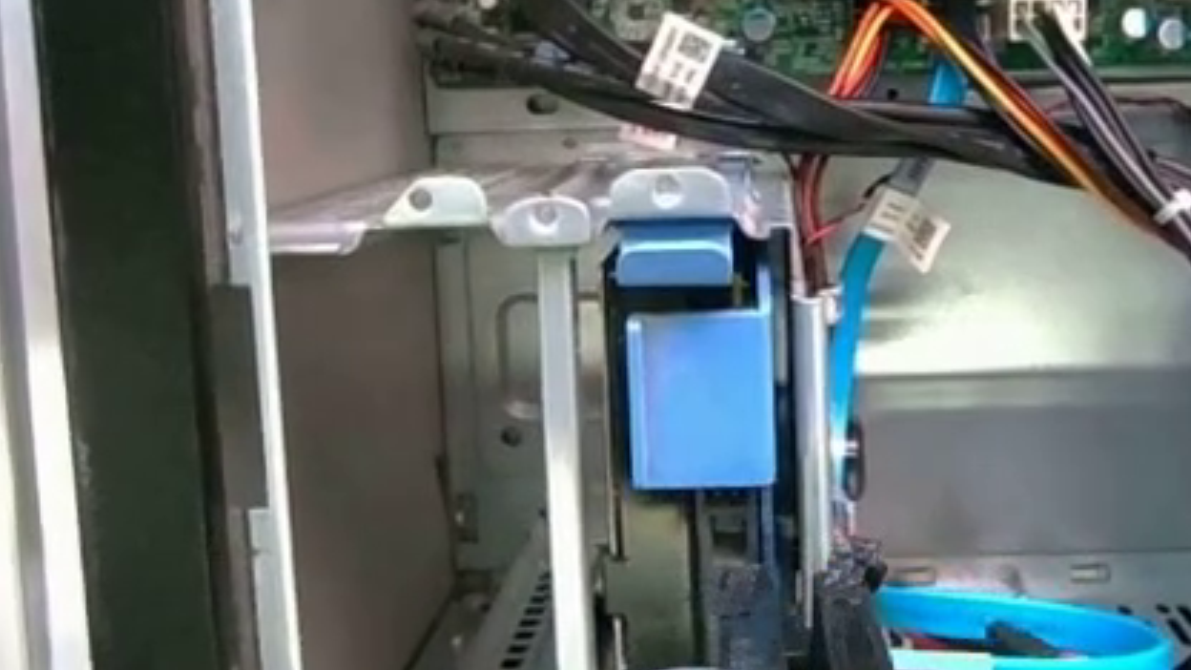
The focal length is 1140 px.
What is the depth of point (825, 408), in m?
0.180
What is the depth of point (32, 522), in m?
0.345
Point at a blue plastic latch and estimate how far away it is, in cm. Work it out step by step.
Position in the image: (699, 365)
Edge pixels: (625, 376), (774, 376)
Size in pixels = 774 − 625 = 149 px
Physical size ≈ 2.2 cm
Depth = focal length × physical size / size in pixels = 1140 × 2.2 / 149 = 16.8 cm
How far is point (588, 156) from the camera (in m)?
0.314
